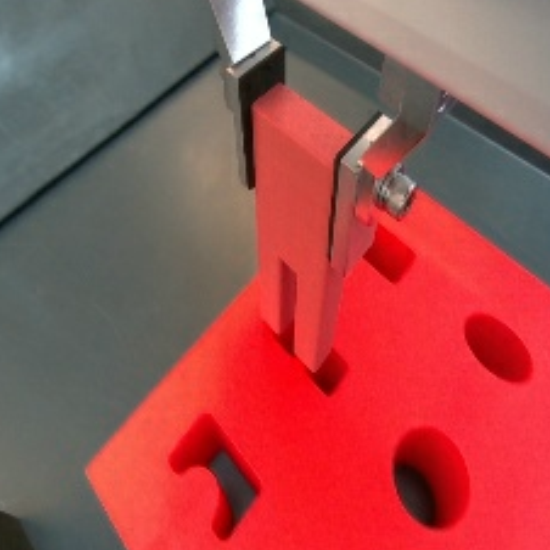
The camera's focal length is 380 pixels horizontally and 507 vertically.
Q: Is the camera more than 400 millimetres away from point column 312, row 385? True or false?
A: False.
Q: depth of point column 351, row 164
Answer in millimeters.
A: 107 millimetres.
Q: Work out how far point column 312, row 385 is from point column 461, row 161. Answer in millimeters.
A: 235 millimetres.
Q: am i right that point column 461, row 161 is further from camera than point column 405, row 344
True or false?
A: True.
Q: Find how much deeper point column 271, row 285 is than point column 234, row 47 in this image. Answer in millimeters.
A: 57 millimetres.
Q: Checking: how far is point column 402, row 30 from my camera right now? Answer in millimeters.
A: 76 millimetres.
